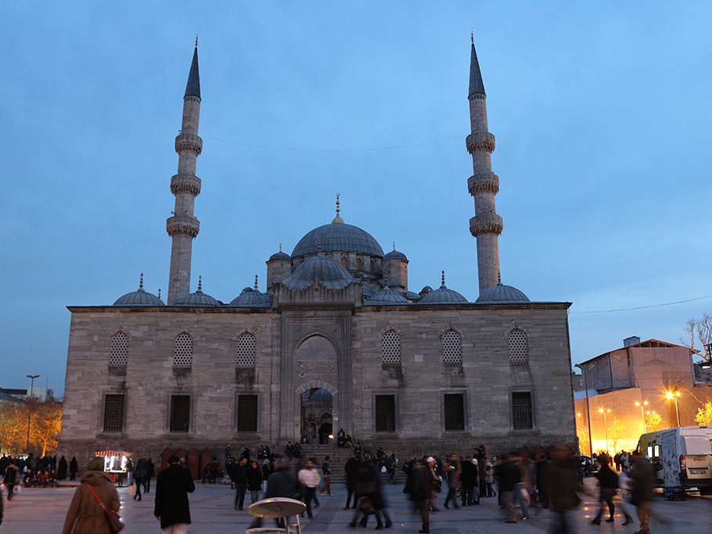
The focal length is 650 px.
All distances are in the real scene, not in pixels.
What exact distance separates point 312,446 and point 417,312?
727 centimetres

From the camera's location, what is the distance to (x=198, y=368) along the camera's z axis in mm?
27917

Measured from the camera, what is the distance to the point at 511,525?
37.3 ft

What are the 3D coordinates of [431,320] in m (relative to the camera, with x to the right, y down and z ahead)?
(3.30, 2.36, 28.30)

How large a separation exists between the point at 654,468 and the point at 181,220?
87.7 ft

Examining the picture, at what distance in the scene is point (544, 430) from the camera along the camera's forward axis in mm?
27209

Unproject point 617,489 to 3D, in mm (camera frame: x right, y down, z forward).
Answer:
(4553, 3864, 11379)

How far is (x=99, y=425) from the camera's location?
2750cm

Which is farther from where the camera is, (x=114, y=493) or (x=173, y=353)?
(x=173, y=353)

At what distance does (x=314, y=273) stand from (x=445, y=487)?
11609 mm

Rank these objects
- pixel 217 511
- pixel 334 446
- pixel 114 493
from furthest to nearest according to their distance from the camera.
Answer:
pixel 334 446, pixel 217 511, pixel 114 493

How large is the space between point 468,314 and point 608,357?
22836mm

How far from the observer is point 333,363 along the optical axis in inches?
1100

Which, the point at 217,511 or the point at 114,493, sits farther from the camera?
the point at 217,511

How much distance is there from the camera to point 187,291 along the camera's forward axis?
35.2 m

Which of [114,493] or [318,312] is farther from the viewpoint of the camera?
[318,312]

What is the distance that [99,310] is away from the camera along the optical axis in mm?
28835

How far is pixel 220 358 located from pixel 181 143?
15015 mm

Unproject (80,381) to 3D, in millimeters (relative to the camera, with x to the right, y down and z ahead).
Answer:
(-12070, 5043, 28039)

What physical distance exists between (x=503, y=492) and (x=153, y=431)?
1929cm

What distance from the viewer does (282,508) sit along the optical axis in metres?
7.12

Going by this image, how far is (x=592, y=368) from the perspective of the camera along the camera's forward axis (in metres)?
49.7

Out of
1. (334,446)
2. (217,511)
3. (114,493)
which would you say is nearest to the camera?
(114,493)
